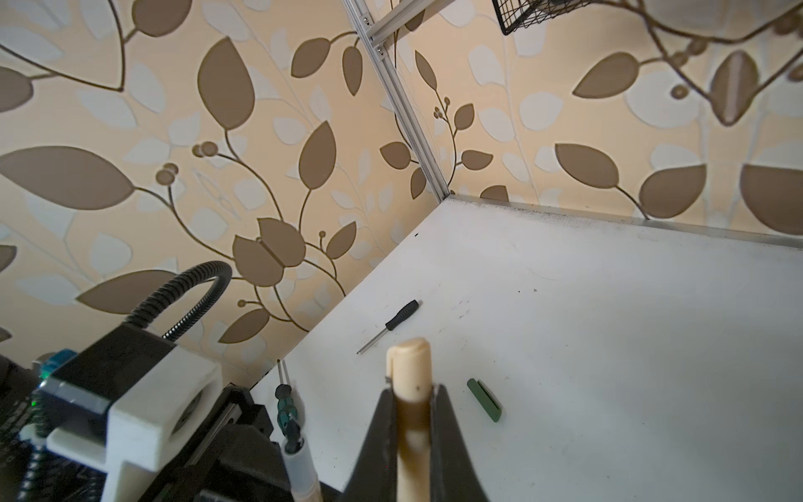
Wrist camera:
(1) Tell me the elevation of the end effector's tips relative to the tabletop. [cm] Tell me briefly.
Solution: The drop is 28.6 cm.
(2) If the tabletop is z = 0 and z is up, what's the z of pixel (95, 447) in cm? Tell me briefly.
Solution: It's 31.9 cm up.
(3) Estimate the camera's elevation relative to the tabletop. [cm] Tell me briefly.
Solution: It's 37.0 cm up.
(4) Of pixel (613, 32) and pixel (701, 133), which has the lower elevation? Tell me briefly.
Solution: It's pixel (701, 133).
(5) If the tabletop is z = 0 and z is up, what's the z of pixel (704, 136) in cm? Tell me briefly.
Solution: It's 12.0 cm up.
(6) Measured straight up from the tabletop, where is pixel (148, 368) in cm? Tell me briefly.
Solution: It's 32.8 cm up.
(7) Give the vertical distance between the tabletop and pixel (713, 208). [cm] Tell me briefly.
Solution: It's 1.6 cm up.
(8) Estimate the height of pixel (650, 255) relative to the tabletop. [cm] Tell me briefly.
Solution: It's 0.0 cm up.
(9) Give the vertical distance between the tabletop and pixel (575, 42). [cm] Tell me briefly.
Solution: It's 26.3 cm up.
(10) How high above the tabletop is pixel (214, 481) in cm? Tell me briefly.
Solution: Its height is 25.7 cm.
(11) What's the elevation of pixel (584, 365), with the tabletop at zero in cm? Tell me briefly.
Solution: Its height is 0.0 cm.
